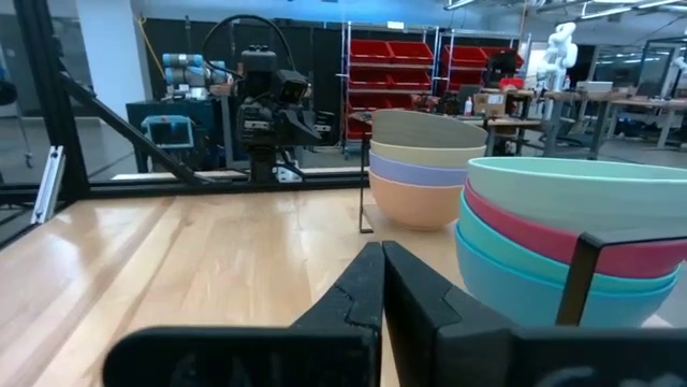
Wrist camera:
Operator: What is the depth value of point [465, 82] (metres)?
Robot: From the lens, point [465, 82] is about 4.818 m away.
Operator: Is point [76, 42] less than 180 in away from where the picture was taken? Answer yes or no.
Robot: Yes
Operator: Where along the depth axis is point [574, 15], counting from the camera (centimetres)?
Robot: Seen from the camera, point [574, 15] lies at a depth of 511.3 cm.
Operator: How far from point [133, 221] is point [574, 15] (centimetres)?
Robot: Measured in 3D, the distance from point [574, 15] to point [133, 221] is 649.6 cm.
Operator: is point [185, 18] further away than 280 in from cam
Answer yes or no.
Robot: No
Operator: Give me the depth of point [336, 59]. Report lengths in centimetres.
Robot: From the lens, point [336, 59] is about 412.4 cm away.
